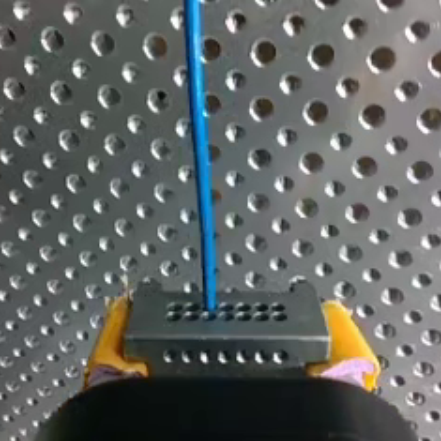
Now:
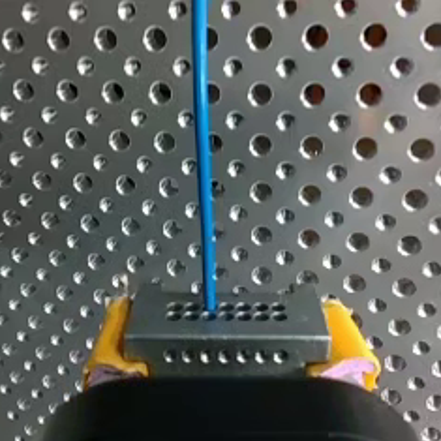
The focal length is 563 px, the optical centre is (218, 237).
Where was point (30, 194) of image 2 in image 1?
out of view
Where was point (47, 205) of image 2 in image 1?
out of view
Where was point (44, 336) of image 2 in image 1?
out of view
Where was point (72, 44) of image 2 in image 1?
out of view
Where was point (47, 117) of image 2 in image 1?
out of view
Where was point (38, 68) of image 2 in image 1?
out of view
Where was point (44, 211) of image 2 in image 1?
out of view
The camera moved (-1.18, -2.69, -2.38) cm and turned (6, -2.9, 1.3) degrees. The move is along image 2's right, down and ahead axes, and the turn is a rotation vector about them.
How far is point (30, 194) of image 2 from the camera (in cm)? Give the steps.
Same point in image 1: out of view, so can't triangulate
Depth ~ 26.1 cm
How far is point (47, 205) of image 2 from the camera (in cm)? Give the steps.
Same point in image 1: out of view, so can't triangulate
Depth ~ 26.2 cm
